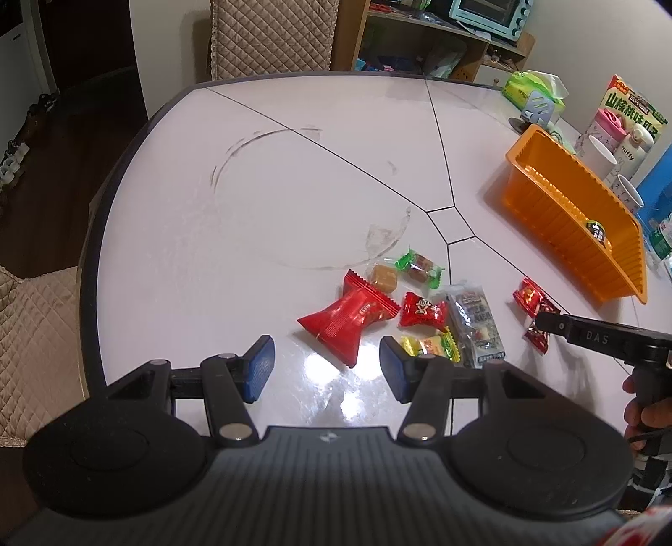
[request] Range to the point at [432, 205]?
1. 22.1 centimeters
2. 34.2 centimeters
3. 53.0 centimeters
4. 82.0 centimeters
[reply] 2
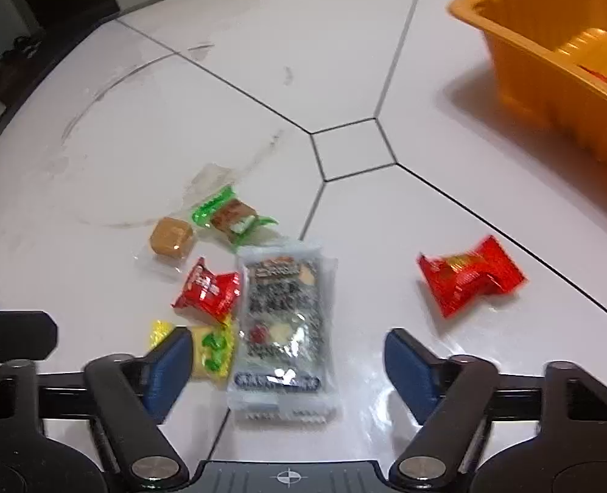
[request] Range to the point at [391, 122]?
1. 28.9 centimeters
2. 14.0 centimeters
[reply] 1
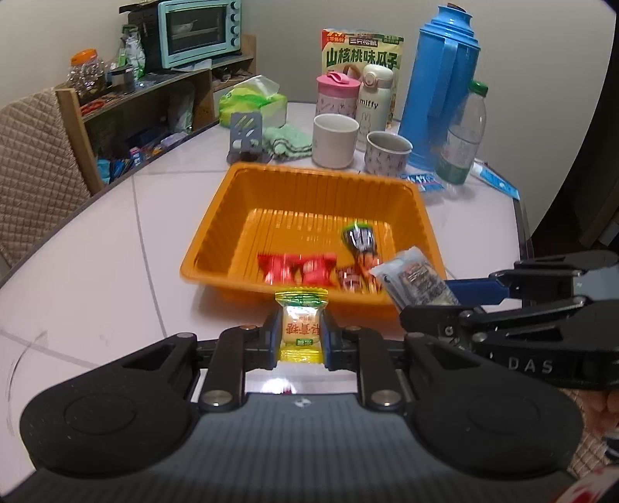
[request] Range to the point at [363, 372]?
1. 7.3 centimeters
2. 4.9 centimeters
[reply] 1
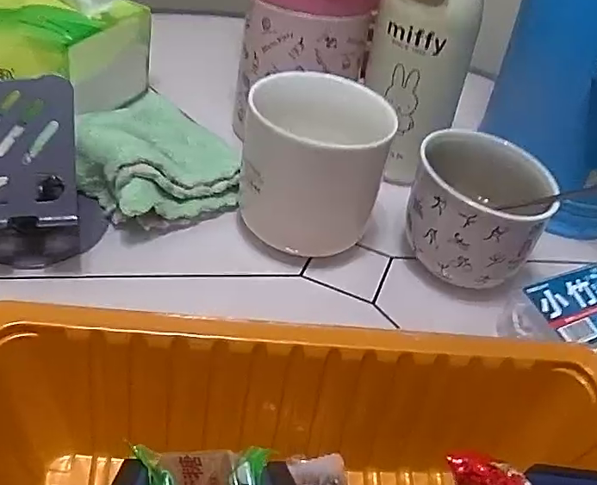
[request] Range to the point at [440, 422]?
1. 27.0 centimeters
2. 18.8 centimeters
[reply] 1
